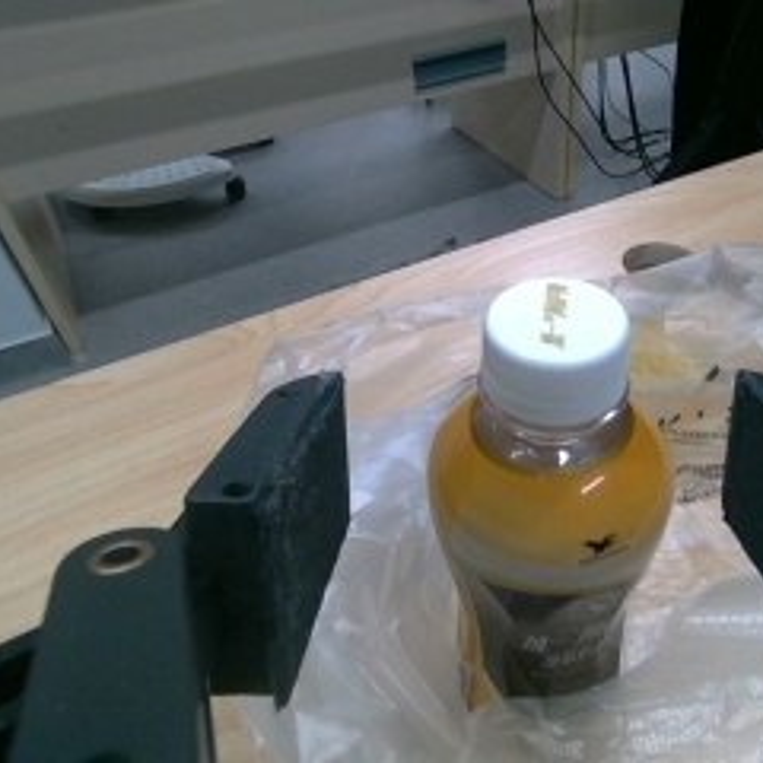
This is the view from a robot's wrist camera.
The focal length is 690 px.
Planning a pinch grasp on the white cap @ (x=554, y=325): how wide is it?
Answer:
roughly 2.8cm
